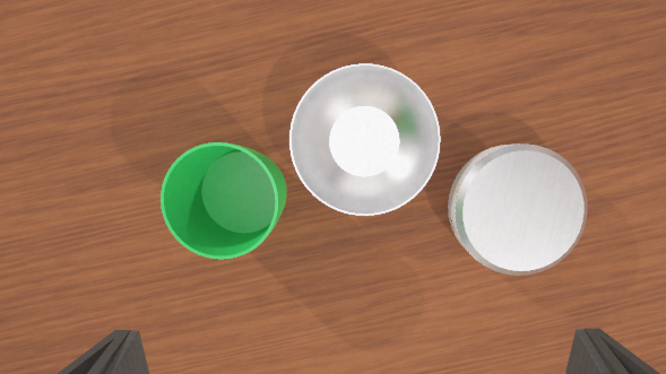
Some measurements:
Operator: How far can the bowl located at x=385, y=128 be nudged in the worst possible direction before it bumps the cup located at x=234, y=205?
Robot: 1.1 cm
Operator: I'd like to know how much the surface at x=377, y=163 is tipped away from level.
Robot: 0°
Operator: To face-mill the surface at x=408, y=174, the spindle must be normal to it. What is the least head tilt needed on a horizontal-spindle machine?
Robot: 47°
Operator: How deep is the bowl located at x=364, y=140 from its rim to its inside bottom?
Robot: 2.8 cm
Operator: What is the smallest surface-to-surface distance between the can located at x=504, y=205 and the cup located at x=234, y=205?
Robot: 10.9 cm
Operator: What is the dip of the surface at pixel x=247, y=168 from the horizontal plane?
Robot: 0°
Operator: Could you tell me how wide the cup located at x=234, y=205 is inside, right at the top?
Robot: 6.3 cm
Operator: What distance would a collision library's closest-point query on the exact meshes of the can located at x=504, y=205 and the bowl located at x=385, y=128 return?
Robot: 2.0 cm
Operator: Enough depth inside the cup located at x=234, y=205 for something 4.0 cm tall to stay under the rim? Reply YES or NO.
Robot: YES
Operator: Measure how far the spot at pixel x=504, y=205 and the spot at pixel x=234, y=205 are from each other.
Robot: 17.9 cm
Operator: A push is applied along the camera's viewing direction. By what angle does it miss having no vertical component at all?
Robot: 85°
